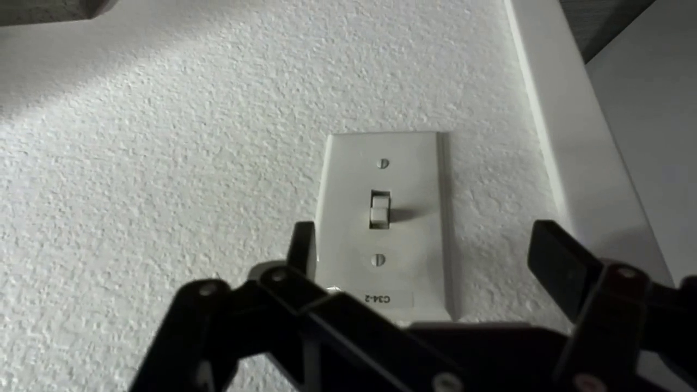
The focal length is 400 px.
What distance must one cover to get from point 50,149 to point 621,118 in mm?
1212

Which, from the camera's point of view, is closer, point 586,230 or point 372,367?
point 372,367

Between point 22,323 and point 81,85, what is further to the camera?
point 81,85

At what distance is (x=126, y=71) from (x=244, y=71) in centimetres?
9.9

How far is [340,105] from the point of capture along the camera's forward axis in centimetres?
26.2

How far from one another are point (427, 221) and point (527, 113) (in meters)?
0.100

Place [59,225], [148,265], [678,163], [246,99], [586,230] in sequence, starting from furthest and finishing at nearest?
[678,163], [246,99], [59,225], [148,265], [586,230]

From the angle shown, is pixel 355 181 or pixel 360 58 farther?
pixel 360 58

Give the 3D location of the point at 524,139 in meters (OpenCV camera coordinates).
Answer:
(0.099, -0.033, 0.229)

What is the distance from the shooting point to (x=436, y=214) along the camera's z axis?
202 mm

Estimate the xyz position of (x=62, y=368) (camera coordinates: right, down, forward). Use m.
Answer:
(-0.132, 0.079, 0.183)

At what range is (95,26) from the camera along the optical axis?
0.359 meters

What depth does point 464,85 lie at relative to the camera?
0.851ft

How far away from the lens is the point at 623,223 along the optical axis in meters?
0.183

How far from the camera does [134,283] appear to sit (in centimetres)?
20.4

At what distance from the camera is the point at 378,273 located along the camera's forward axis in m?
0.186

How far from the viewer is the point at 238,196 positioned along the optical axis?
0.228 m

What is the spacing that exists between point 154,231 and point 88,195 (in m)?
0.058

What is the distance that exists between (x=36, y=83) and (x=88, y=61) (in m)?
0.042

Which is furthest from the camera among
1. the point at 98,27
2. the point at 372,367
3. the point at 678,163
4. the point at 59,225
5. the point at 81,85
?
the point at 678,163

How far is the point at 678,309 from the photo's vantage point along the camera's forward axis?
0.361ft

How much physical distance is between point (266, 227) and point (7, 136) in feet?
0.727

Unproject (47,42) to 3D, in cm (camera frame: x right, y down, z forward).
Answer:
(-26.8, -13.7, 35.4)
